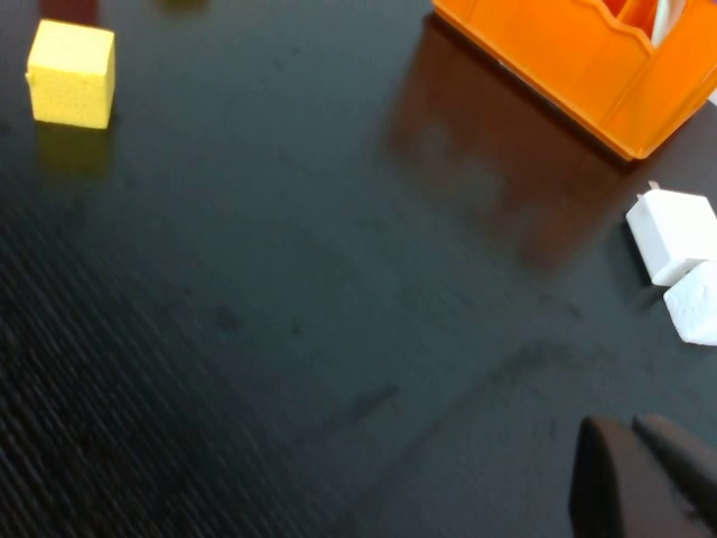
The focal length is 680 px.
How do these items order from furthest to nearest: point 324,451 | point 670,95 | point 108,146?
point 670,95
point 108,146
point 324,451

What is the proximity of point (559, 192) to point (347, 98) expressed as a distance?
145mm

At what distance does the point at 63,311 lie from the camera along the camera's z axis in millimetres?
288

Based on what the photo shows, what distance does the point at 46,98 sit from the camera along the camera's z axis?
1.085 feet

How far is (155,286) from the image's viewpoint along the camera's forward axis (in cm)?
30.7

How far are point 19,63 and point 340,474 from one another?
27.3 centimetres

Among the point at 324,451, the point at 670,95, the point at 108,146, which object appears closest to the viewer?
the point at 324,451

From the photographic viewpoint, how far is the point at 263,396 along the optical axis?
291 millimetres

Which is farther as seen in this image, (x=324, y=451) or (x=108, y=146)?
(x=108, y=146)

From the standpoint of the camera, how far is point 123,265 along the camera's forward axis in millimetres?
309

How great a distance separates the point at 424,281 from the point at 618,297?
0.391ft

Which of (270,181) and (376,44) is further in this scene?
(376,44)

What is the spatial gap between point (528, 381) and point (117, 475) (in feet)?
0.63

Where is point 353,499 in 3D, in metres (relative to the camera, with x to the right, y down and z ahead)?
(-0.001, 0.087, 0.276)

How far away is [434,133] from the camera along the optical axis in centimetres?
42.8

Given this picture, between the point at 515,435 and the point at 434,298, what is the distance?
0.08 m

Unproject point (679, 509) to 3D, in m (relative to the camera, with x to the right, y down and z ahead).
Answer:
(0.040, 0.028, 0.085)

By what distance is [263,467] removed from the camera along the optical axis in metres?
0.27

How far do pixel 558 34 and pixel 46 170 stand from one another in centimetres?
32.7

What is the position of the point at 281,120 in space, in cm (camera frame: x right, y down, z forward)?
(-4.3, -9.5, 39.5)

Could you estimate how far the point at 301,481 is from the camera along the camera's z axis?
274mm

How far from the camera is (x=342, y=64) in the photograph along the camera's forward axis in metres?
0.44
